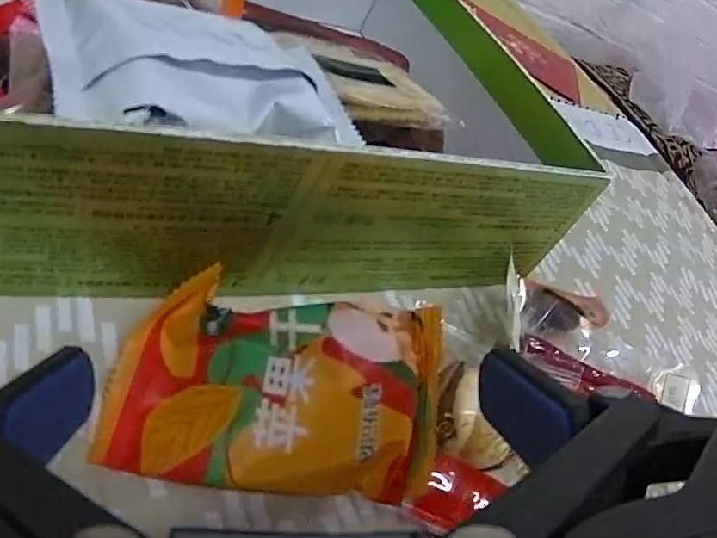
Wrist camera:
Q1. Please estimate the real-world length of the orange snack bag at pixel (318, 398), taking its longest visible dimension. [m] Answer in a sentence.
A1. Taking its longest dimension, the orange snack bag at pixel (318, 398) measures about 0.09 meters.

